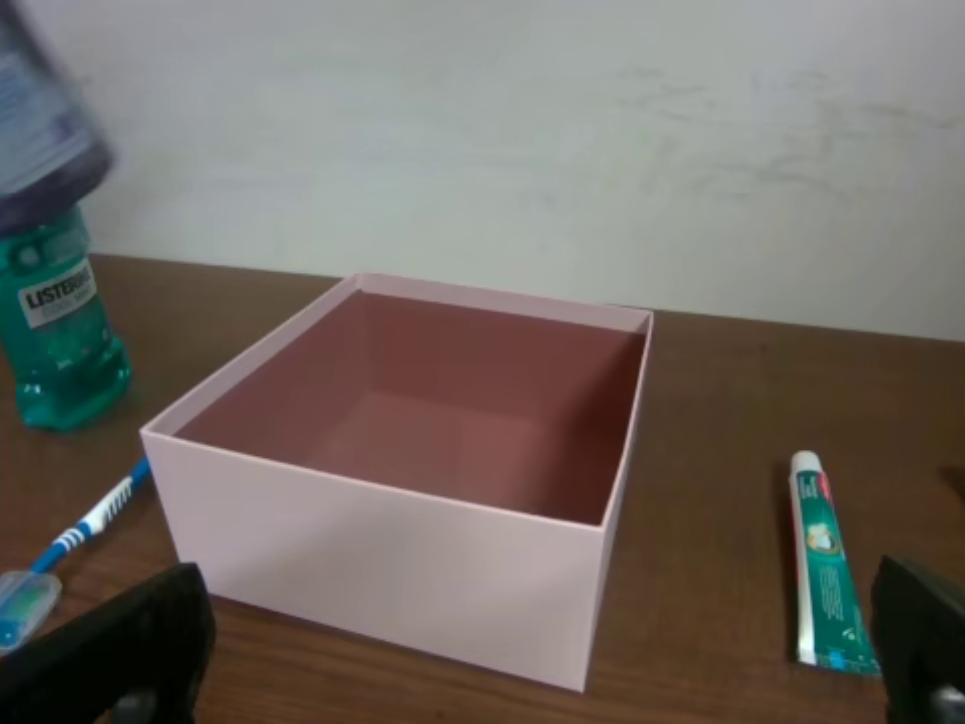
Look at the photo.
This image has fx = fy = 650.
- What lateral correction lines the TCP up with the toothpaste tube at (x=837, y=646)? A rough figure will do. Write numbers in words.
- one hundred thirty-six millimetres to the right
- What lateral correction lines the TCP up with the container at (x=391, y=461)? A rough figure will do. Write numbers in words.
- eighty-four millimetres to the left
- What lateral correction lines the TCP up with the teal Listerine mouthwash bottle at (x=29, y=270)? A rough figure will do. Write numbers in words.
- two hundred eighty-seven millimetres to the left
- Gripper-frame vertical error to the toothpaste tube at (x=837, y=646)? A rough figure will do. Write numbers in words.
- one hundred sixty-one millimetres down
